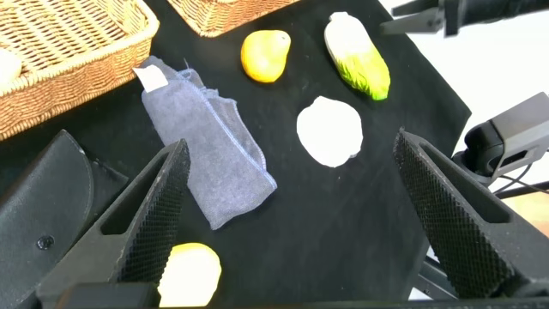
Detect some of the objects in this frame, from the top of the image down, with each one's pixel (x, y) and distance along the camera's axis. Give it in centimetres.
1. wicker basket: [71, 52], 30.0 cm
2. yellow lemon: [263, 52], 38.5 cm
3. green napa cabbage: [368, 73], 46.9 cm
4. white round object: [330, 130], 41.4 cm
5. gray cloth: [229, 178], 30.7 cm
6. black leather case: [62, 193], 22.7 cm
7. yellow lemon: [192, 271], 23.5 cm

